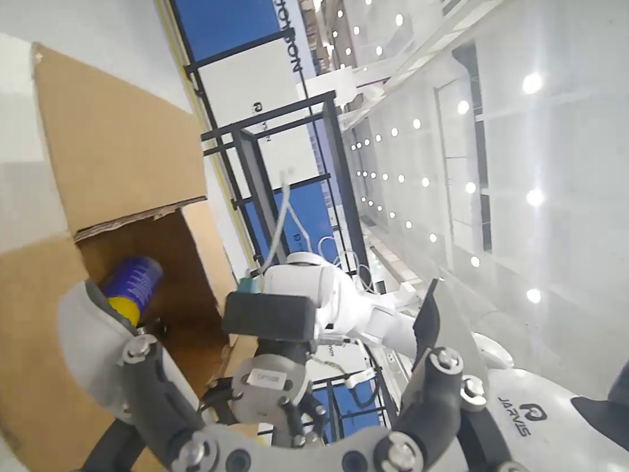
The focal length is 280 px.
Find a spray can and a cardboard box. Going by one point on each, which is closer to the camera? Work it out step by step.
Spray can: at (135, 278), depth ≈ 38.9 cm
Cardboard box: at (74, 171), depth ≈ 19.0 cm
Depths: 19.0 < 38.9
Closer: cardboard box
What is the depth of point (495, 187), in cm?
422.1
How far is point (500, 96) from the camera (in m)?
3.68
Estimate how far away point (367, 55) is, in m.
5.33
